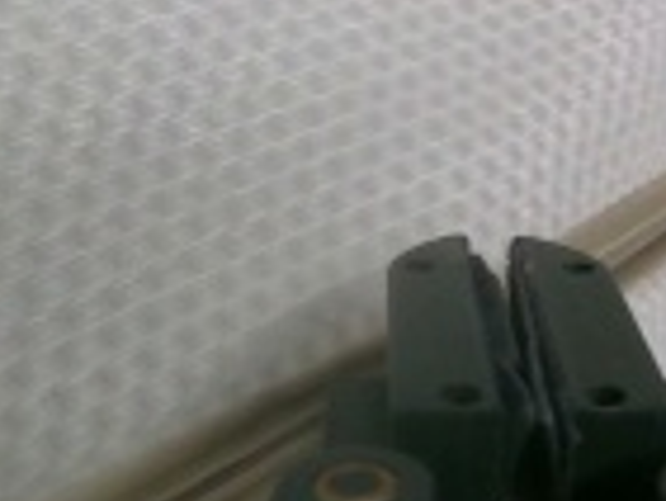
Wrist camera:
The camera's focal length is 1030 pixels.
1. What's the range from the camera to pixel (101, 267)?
11.9 cm
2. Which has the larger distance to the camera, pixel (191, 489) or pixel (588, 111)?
pixel (588, 111)
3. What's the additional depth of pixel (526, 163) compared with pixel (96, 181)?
4.4 cm
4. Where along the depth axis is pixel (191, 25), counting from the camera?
12.9 cm
